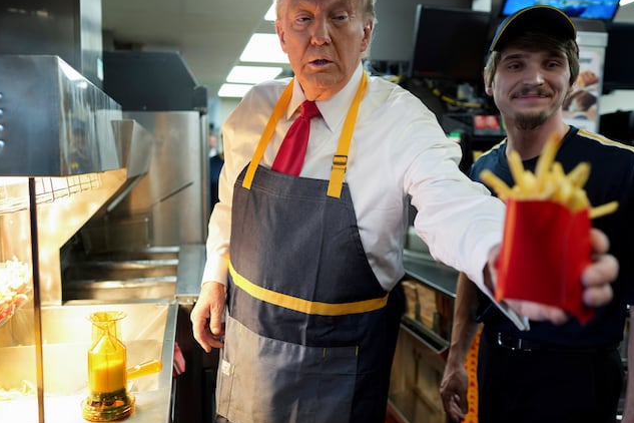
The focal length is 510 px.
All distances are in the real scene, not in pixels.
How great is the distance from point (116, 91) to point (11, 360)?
2.39 meters

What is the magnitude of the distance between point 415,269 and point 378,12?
194 centimetres

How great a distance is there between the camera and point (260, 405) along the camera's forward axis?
4.37 feet

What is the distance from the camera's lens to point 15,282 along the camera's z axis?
5.29 ft

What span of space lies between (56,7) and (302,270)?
6.03 feet

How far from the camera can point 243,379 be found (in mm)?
1370

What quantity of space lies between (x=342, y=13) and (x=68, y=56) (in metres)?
1.56

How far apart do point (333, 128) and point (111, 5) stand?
5.04 m

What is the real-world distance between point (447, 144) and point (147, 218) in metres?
2.49

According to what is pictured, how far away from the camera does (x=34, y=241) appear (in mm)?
998

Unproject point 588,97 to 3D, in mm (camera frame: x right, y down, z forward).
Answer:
(1762, -738, 3402)

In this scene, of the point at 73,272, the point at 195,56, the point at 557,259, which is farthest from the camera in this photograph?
the point at 195,56

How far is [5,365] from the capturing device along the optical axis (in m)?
1.57

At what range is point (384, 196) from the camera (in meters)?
1.26

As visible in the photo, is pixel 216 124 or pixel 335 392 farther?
pixel 216 124

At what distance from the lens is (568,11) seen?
347cm

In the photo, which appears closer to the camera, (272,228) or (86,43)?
(272,228)

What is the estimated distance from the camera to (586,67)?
3401 millimetres

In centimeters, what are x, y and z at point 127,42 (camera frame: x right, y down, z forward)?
(-261, -233, 701)

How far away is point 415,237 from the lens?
3.79m

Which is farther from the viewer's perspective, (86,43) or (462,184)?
(86,43)

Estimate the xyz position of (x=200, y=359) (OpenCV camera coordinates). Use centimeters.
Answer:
(-52, 66, 227)

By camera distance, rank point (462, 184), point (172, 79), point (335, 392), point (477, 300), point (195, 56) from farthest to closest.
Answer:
point (195, 56) → point (172, 79) → point (477, 300) → point (335, 392) → point (462, 184)
